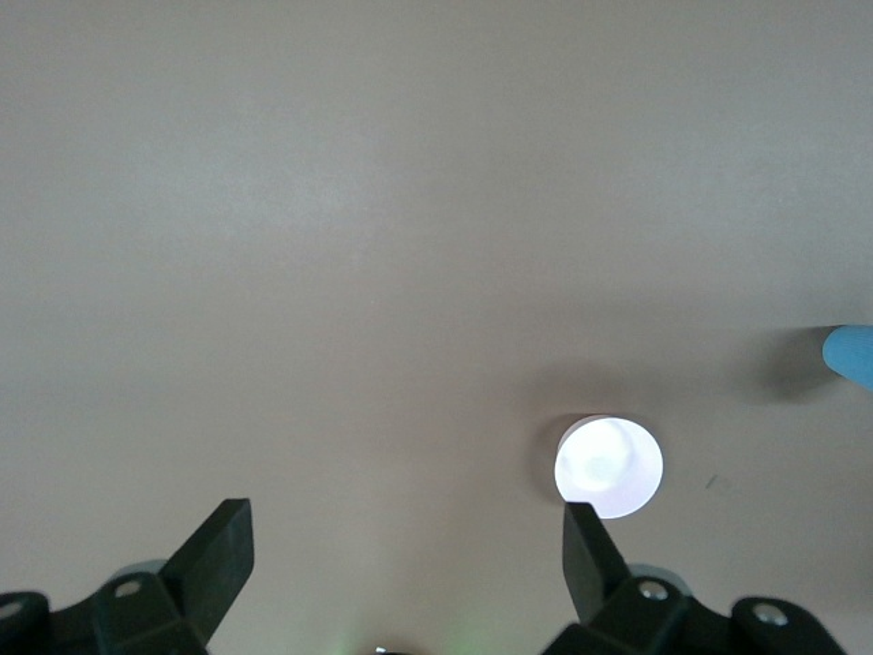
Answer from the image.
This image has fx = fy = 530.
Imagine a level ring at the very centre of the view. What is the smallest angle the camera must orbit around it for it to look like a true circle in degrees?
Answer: 10°
